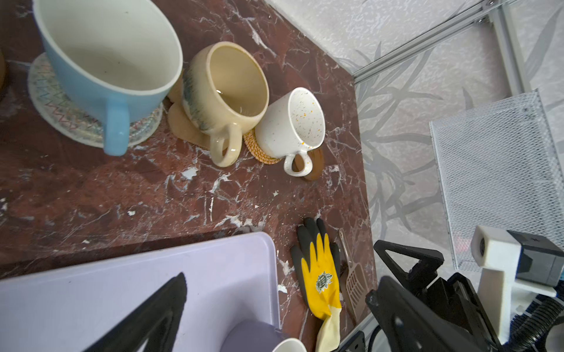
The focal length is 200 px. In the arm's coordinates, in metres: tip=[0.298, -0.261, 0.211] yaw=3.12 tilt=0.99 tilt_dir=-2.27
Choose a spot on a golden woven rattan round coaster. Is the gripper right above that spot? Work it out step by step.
Golden woven rattan round coaster: at (257, 155)
Where the gripper would land: (163, 255)
Gap right in the image ~ 0.131 m
Gap up in the image ~ 0.144 m
Image right, in the arm's axes = (cos(yaw), sin(yaw)) = (cos(3.12), sin(3.12)) = (-1.000, 0.022)
Image up, in the arm's axes = (-sin(yaw), cos(yaw)) = (-0.022, -1.000)
Move = gap right * image right + gap up * image up = 0.131 * (-1.000, 0.022) + 0.144 * (-0.022, -1.000) = (-0.134, -0.141) m
Goal = tip + move = (0.298, -0.261) + (-0.134, -0.141) = (0.164, -0.402) m
Length of the move = sqrt((-0.134)**2 + (-0.141)**2) = 0.195 m
Lined up (within 0.02 m)? 0.195 >= 0.02, so no
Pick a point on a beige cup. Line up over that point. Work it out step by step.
Beige cup: at (224, 79)
Where the gripper would land: (163, 255)
Gap right in the image ~ 0.040 m
Gap up in the image ~ 0.219 m
Image right, in the arm's axes = (cos(yaw), sin(yaw)) = (cos(3.12), sin(3.12)) = (-1.000, 0.022)
Image up, in the arm's axes = (-sin(yaw), cos(yaw)) = (-0.022, -1.000)
Move = gap right * image right + gap up * image up = 0.040 * (-1.000, 0.022) + 0.219 * (-0.022, -1.000) = (-0.045, -0.218) m
Goal = tip + move = (0.298, -0.261) + (-0.045, -0.218) = (0.253, -0.479) m
Length of the move = sqrt((-0.045)**2 + (-0.218)**2) = 0.223 m
Lined up to begin with (within 0.02 m)? 0.223 >= 0.02, so no
